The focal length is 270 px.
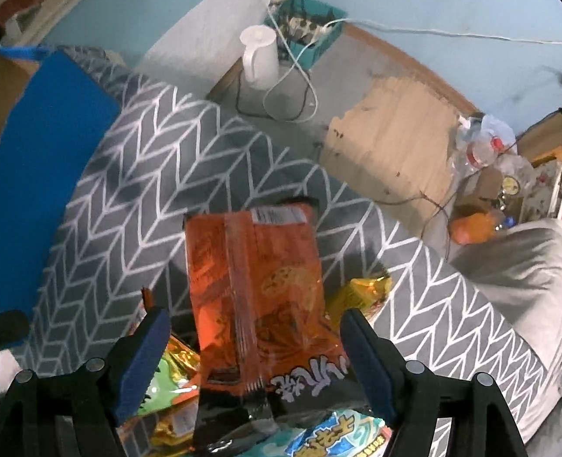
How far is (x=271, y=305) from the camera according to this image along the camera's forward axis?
115 mm

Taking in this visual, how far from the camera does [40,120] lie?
132 mm

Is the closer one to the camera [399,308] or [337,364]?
[337,364]

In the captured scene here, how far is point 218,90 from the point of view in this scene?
0.948 meters

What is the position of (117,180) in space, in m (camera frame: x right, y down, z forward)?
(-0.147, -0.046, 0.210)

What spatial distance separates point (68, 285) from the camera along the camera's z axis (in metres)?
0.198

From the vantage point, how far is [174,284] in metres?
0.200

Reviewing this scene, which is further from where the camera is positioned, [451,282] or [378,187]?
[378,187]

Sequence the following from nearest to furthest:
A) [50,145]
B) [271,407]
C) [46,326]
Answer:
1. [271,407]
2. [50,145]
3. [46,326]

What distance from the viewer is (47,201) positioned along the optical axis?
0.583ft

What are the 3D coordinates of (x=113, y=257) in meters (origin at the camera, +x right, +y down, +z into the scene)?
(-0.147, 0.024, 0.202)

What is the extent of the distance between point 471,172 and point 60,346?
1.188m

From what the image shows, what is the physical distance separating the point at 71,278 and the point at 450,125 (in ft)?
4.351

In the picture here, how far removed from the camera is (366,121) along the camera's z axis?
95.6cm

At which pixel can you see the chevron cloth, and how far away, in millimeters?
(223, 144), 212 millimeters

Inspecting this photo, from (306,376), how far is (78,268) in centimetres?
22.8

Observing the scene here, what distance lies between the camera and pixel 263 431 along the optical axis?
0.313 feet

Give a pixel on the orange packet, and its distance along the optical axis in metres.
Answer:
(257, 292), 0.120 metres

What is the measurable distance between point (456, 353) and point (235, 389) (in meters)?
0.212
